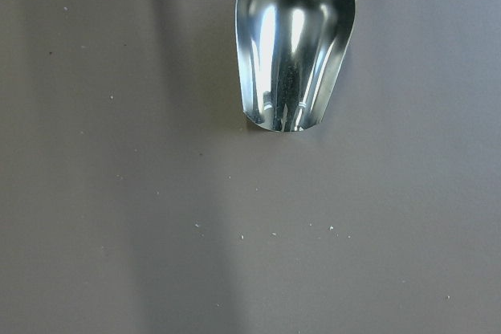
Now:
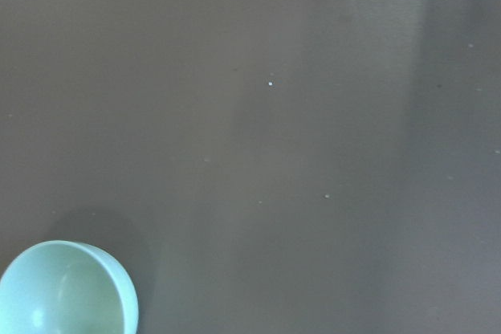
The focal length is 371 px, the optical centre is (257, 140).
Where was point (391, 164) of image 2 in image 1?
[33, 138]
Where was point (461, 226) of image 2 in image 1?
[104, 171]
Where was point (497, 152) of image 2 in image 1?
[113, 98]
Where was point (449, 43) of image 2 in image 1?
[48, 13]
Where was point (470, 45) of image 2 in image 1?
[66, 9]
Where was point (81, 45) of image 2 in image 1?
out of view
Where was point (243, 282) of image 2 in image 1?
out of view
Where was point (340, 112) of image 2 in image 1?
out of view
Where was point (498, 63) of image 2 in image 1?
[93, 19]
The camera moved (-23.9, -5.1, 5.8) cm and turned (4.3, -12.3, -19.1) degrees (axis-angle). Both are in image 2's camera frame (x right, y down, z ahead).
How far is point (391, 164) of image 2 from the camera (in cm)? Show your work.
Match in image 1: (33, 138)
Lens distortion: small
Without the rotation = (33, 138) rotated by (-4.3, 12.3, 19.1) degrees = (137, 111)
Shift in x = 137 − 391 = -254 px
Pixels from centre = 137 − 257 = -120 px
Depth = (focal length × move right − pixels from centre × move ahead) ÷ shift = (371 × (-23.9) − (-120) × 5.8) ÷ (-254) = (-8866.9 − (-696)) ÷ (-254) = -8170.9 ÷ (-254) = 32.2 cm
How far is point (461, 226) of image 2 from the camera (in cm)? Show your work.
Match in image 1: (104, 171)
Lens distortion: small
Without the rotation = (104, 171) rotated by (-4.3, 12.3, 19.1) degrees = (183, 160)
Shift in x = 183 − 461 = -278 px
Pixels from centre = 183 − 257 = -74 px
Depth = (focal length × move right − pixels from centre × move ahead) ÷ shift = (371 × (-23.9) − (-74) × 5.8) ÷ (-278) = (-8866.9 − (-429.2)) ÷ (-278) = -8437.7 ÷ (-278) = 30.4 cm
